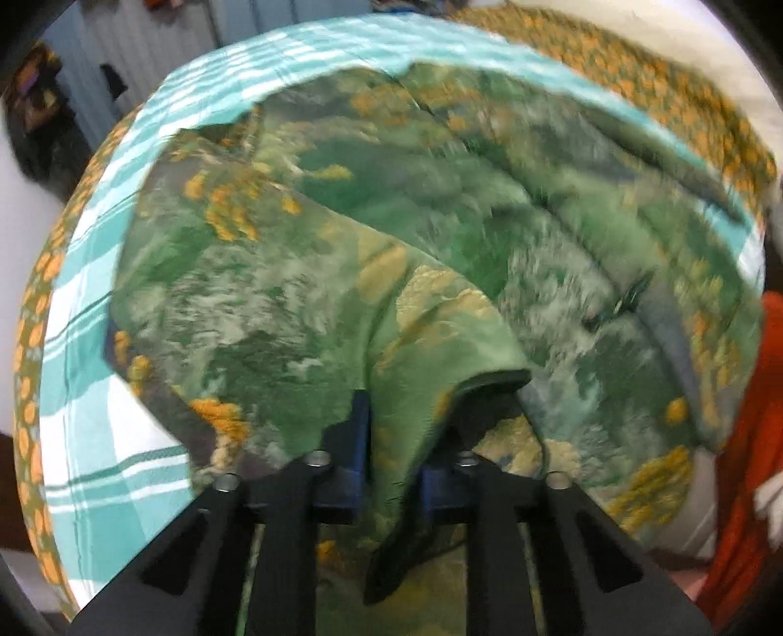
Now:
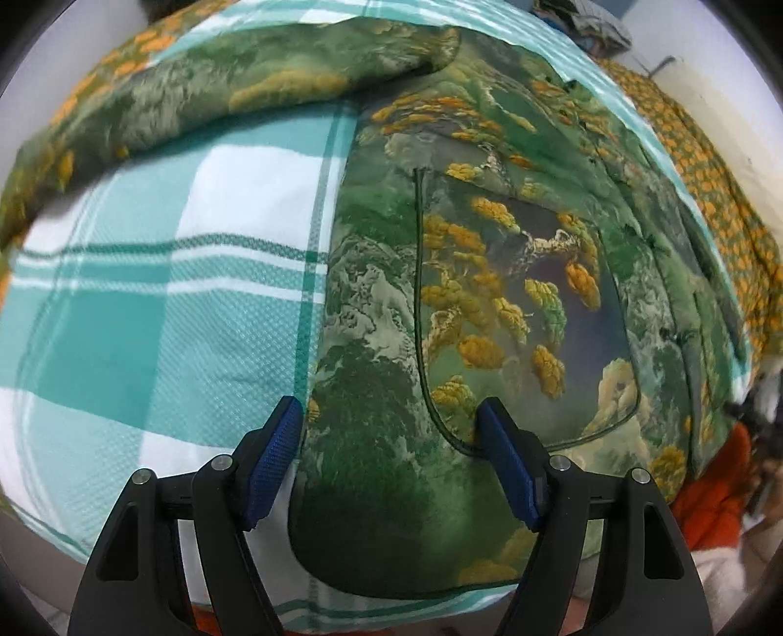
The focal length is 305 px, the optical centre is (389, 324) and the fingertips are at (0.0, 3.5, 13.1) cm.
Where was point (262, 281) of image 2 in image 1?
[165, 481]
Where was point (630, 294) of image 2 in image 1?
[509, 312]
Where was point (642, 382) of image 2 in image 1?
[555, 426]
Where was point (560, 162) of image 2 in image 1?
[379, 195]
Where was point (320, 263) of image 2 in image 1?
[183, 453]
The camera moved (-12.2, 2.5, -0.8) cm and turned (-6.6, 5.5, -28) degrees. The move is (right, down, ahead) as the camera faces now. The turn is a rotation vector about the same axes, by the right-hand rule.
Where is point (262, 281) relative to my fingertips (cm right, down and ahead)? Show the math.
Same point in image 1: (165, 481)
Lens distortion: too large to triangulate
Estimated depth ≈ 14.0 cm
Right of the camera ≈ -6.2 cm
Down from the camera ≈ -2.1 cm
From the fingertips = (right, down, depth) - fingertips = (-6.2, -2.1, 14.0) - (0.0, 3.5, 13.1) = (-6.2, -5.6, 0.9) cm
Between the fingers? no
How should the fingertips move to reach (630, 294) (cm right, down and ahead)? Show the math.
Same point in image 1: (509, 312)
Lens distortion: too large to triangulate
Estimated depth ≈ 16.4 cm
Right of the camera ≈ 16.9 cm
Down from the camera ≈ -2.1 cm
From the fingertips = (right, down, depth) - fingertips = (16.9, -2.1, 16.4) - (0.0, 3.5, 13.1) = (16.9, -5.6, 3.3) cm
Between the fingers? no
